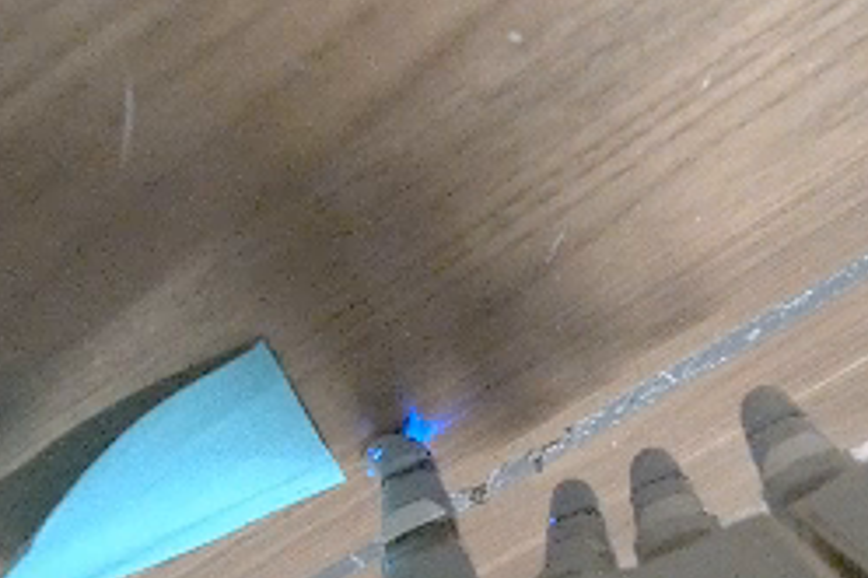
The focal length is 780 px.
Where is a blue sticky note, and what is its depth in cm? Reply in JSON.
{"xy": [222, 457], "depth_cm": 17.4}
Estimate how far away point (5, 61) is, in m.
0.090
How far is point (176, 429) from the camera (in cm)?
15.9
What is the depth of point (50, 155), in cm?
10.2
